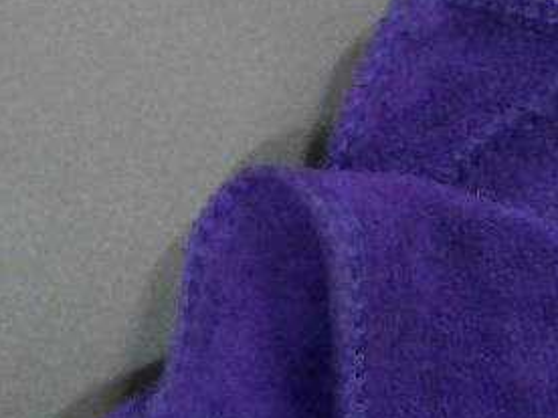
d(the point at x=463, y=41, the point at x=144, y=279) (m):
0.07
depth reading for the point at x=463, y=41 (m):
0.15
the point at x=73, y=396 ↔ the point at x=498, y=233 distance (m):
0.07
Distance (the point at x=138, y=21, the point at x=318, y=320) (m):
0.06
